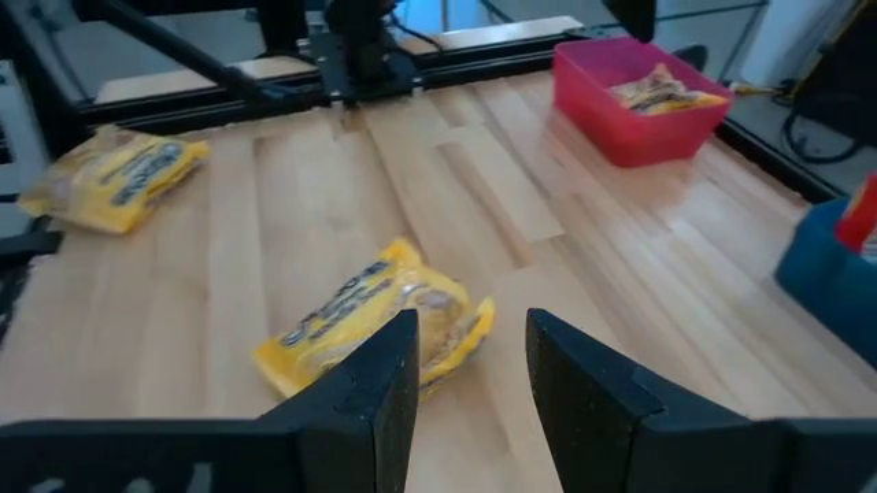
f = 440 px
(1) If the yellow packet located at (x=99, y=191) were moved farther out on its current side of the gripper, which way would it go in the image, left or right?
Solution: Left.
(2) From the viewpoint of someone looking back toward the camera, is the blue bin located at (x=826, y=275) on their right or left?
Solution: Left.
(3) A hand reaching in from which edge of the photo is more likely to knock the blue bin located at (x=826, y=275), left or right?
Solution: Right.
